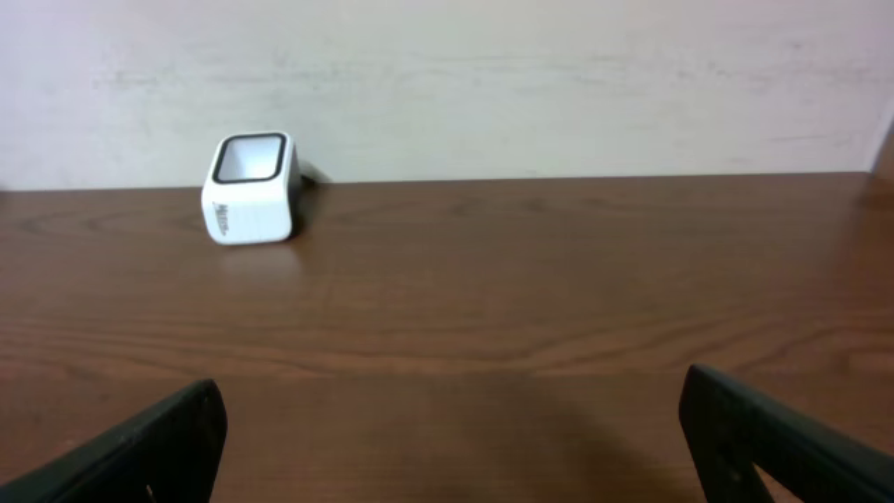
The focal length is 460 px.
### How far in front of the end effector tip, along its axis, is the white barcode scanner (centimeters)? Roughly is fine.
38

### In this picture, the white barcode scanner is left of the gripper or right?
left

